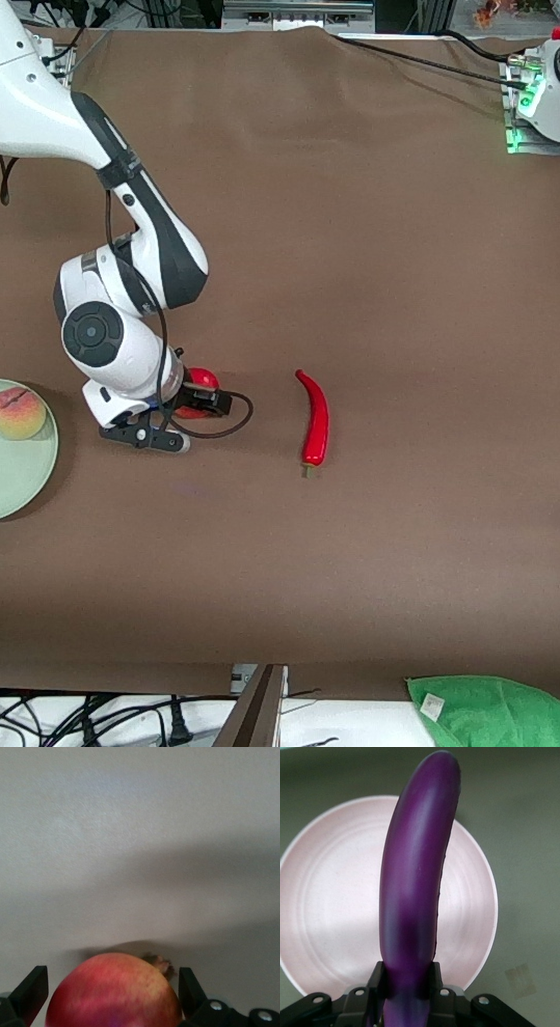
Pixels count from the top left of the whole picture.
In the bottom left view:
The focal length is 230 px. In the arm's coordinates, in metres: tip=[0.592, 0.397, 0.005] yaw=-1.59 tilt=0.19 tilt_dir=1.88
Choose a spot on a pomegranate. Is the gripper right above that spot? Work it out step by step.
Pomegranate: at (114, 994)
Spot straight below the gripper: (115, 972)
Gap right in the image ~ 0.009 m
Gap up in the image ~ 0.010 m, after correcting for the viewing angle (in raw pixels, the point is below the landing spot)
Image right, in the arm's axes = (cos(yaw), sin(yaw)) = (cos(-1.59), sin(-1.59)) = (-0.019, -1.000)
Image up, in the arm's axes = (-sin(yaw), cos(yaw)) = (1.000, -0.019)
Move = gap right * image right + gap up * image up = 0.009 * (-0.019, -1.000) + 0.010 * (1.000, -0.019) = (0.010, -0.009) m
Goal = tip + move = (0.592, 0.397) + (0.010, -0.009) = (0.602, 0.388) m
Distance to move = sqrt(0.010**2 + (-0.009)**2) = 0.013 m
Lined up (within 0.02 m)? 0.013 < 0.02, so yes
